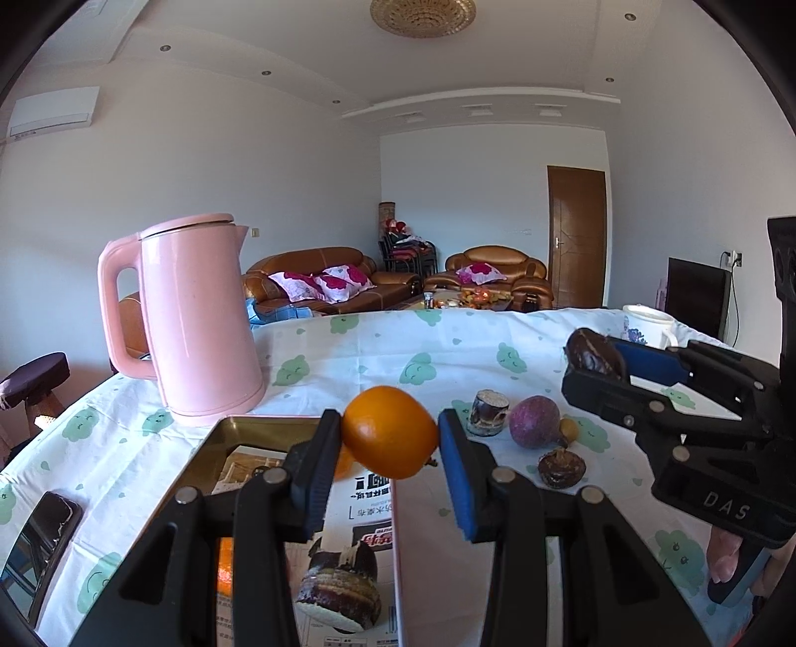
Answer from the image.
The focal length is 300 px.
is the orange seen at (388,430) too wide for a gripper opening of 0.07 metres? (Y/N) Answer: N
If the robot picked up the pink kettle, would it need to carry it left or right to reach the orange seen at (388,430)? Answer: right
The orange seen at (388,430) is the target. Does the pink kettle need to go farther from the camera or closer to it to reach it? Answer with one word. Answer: closer
